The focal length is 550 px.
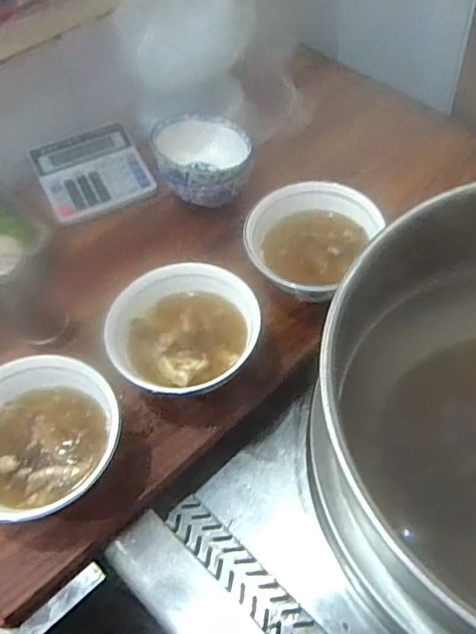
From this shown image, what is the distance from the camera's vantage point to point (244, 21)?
34.05 inches

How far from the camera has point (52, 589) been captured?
23.63 inches

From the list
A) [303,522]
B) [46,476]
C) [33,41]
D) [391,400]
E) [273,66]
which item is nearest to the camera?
[46,476]

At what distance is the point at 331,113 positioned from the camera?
3.201ft

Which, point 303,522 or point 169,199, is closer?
point 303,522

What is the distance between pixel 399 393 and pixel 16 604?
21.73 inches

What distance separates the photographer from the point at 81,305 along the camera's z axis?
775 millimetres

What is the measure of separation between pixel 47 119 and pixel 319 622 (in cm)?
83.0

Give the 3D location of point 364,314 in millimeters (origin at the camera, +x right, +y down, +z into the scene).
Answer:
(163, 0, 676)

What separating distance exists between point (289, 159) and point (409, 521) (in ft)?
1.945

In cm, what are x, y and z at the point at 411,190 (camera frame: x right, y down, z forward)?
(28.3, -19.7, 87.6)

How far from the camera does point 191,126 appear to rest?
86.0cm

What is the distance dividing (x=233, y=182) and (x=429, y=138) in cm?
35.5

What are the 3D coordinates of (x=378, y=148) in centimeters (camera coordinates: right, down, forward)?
(24.0, -27.3, 92.4)

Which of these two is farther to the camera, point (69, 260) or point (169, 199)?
point (169, 199)

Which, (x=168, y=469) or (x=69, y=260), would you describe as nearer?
(x=168, y=469)

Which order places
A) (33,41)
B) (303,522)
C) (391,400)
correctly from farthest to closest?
1. (33,41)
2. (391,400)
3. (303,522)

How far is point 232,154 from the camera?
878 millimetres

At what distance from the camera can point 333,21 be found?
112.6 cm

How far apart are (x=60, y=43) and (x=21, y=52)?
0.060 metres

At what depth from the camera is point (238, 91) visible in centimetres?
96.4

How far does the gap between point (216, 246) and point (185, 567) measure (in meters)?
0.448

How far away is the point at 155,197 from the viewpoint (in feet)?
2.990
